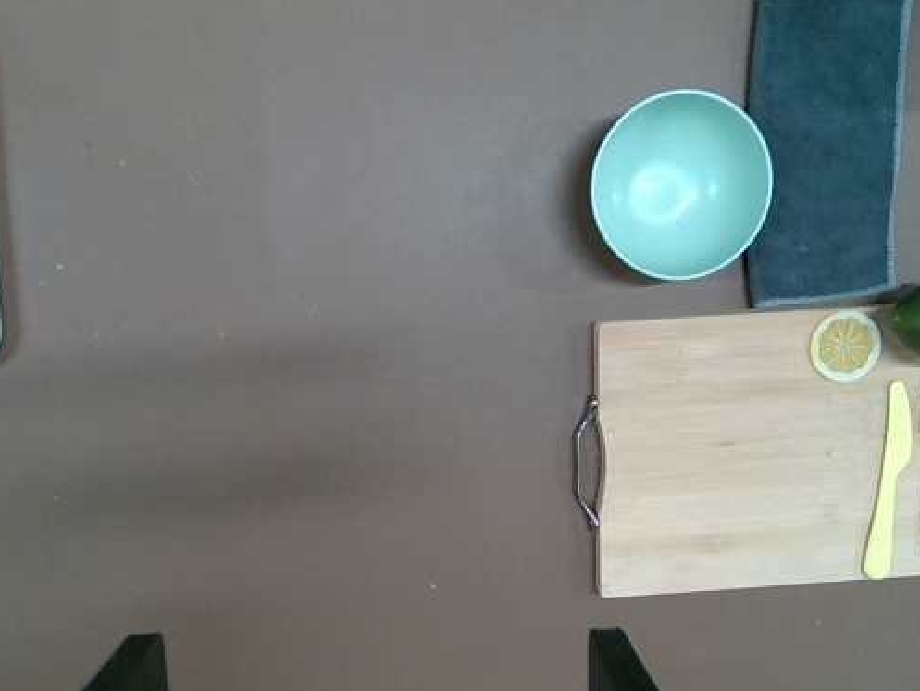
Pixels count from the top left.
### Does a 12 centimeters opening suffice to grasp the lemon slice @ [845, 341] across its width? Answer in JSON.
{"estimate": true}

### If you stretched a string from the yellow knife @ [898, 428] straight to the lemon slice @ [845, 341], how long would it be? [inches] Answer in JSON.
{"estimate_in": 3.6}

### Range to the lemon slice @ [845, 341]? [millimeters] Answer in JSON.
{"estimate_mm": 573}

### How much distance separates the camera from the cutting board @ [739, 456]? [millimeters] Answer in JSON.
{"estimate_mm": 589}

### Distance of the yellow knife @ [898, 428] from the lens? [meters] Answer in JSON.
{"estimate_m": 0.588}

